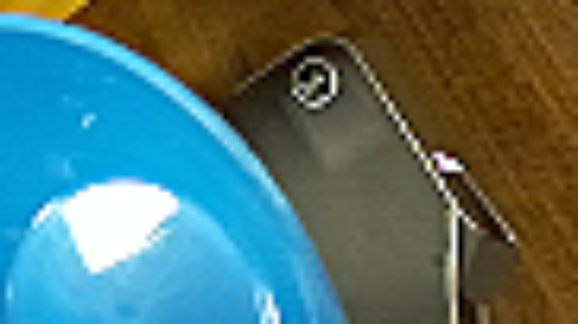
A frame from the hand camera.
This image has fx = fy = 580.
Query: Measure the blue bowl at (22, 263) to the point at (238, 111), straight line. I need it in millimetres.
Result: 514
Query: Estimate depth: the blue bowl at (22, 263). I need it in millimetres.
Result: 196
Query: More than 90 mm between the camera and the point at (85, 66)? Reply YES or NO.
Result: YES
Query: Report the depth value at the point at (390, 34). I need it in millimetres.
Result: 892
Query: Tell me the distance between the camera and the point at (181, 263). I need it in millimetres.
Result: 176
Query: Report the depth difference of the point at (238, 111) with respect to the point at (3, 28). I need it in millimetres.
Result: 570
